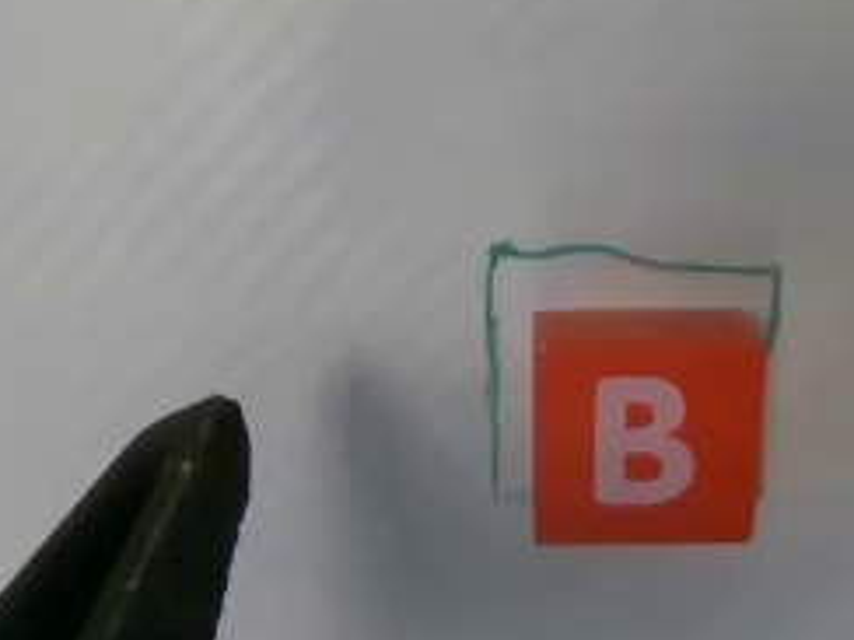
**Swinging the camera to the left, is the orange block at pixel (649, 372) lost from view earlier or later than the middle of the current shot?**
Earlier

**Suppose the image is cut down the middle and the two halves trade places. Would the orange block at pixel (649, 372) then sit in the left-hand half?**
Yes

